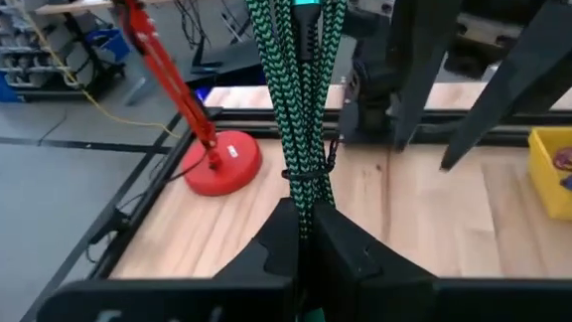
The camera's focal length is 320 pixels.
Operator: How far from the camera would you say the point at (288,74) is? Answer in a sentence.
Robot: The z-distance from the camera to the point at (288,74) is 10.1 cm.
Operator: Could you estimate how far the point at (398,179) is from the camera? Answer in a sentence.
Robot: Relative to the camera, the point at (398,179) sits at a depth of 51.7 cm.
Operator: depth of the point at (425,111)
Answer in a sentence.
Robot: The depth of the point at (425,111) is 59.4 cm.
